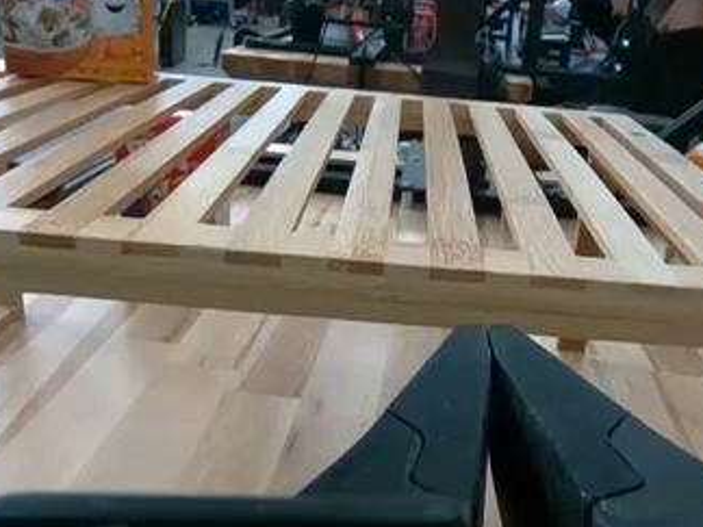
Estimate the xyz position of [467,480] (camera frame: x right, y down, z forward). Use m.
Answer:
(0.010, 0.019, 0.061)

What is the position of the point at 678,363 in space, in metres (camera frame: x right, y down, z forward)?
(0.226, 0.070, 0.467)

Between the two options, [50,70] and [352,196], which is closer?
[352,196]

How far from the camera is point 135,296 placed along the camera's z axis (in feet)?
0.652

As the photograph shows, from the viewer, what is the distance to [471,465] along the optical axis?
63 millimetres

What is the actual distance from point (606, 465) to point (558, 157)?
0.247 metres

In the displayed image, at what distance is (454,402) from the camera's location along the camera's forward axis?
0.076 metres

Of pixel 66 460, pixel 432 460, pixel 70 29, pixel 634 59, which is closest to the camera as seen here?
pixel 432 460

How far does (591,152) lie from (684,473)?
27.7 cm

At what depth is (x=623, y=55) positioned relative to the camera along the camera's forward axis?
1.823 m

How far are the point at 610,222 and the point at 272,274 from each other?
0.110 meters

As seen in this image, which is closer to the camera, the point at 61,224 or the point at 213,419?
the point at 61,224

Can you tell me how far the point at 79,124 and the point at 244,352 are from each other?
0.207 meters

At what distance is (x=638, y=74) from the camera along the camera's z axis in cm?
179.9

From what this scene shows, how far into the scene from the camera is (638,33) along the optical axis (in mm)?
1802

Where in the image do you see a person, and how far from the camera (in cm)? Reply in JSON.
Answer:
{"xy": [697, 3], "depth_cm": 175.3}

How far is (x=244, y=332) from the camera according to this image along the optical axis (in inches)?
19.19

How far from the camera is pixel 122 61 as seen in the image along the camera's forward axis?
32.3 centimetres
